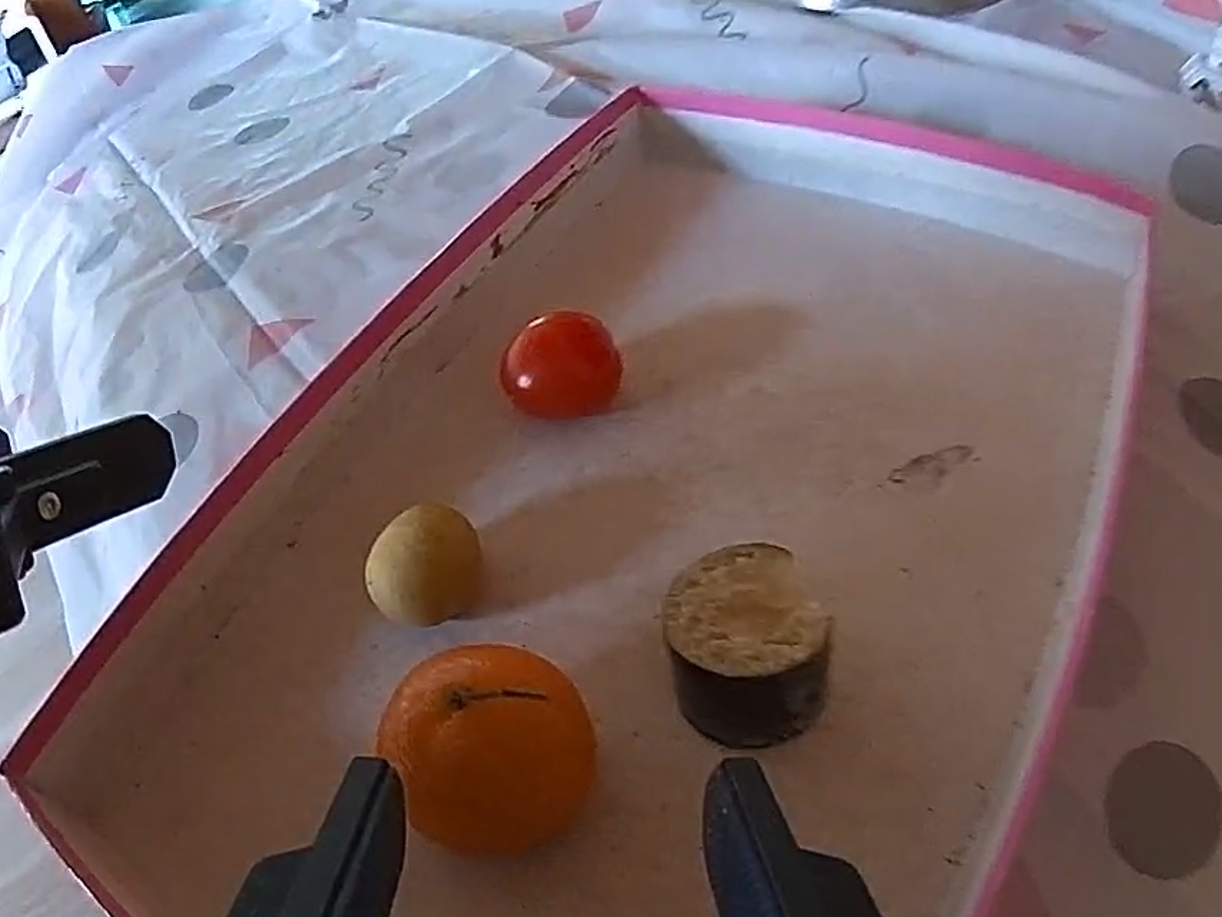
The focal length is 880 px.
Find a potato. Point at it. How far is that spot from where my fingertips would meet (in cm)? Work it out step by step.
Where the fingertips would meet: at (558, 787), depth ≈ 12.9 cm
Potato: at (424, 570), depth ≈ 19.2 cm
Forward = object depth − fingertip depth = 19.2 − 12.9 = 6.3 cm
Right of the fingertips ≈ -2.9 cm
Down from the fingertips ≈ -3.1 cm
Total distance = √(forward² + right² + down²) = √(6.3² + (-2.9)² + (-3.1)²) = 7.6 cm
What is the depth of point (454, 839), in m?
0.15
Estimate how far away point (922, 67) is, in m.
0.29
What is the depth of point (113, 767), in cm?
19.9
